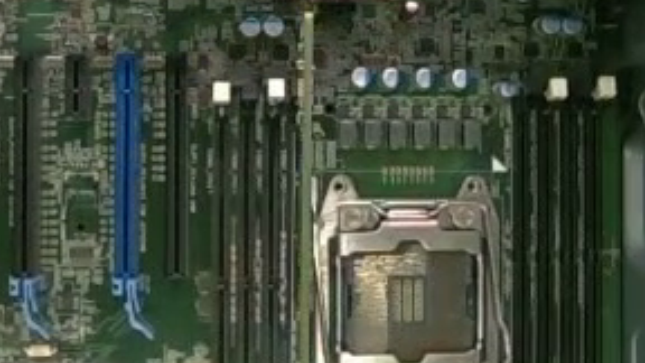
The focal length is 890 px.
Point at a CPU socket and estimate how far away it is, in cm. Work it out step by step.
Position in the image: (410, 330)
Edge pixels: (319, 301), (500, 301)
Span in pixels = 500 - 319 = 181 px
Real span ≈ 7.5 cm
Depth = focal length × real span / span in pixels = 890 × 7.5 / 181 = 36.9 cm
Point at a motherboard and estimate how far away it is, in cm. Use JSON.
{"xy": [198, 213], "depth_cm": 36.4}
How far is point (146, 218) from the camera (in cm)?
36.4
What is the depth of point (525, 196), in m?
0.37
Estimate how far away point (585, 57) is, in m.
0.37
